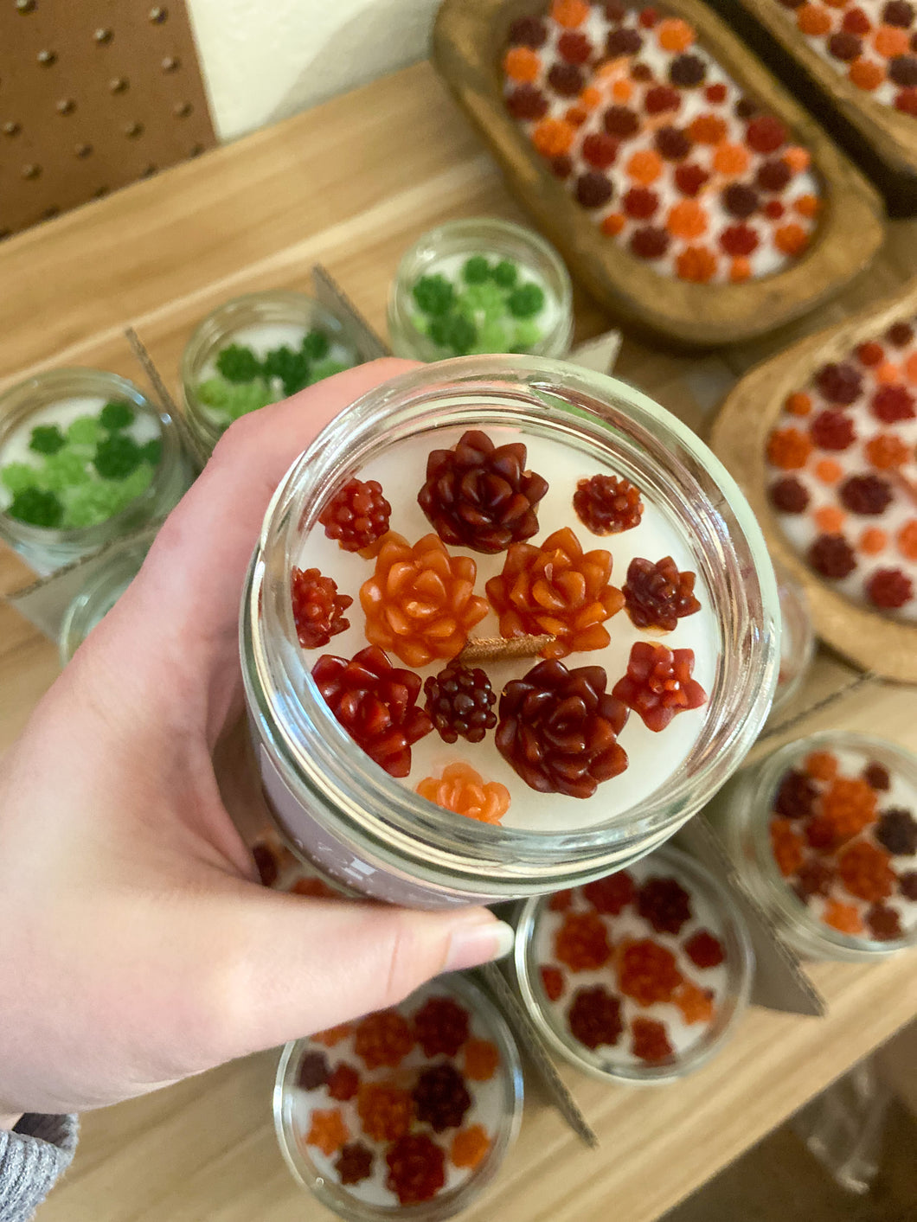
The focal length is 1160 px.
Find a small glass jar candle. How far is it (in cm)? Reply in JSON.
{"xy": [529, 616], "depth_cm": 17.5}
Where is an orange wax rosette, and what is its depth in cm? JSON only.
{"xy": [556, 594], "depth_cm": 17.2}
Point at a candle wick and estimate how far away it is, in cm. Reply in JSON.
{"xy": [503, 648], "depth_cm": 16.9}
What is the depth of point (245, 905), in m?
0.18
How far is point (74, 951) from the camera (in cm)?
17.9
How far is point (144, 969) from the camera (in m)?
0.18
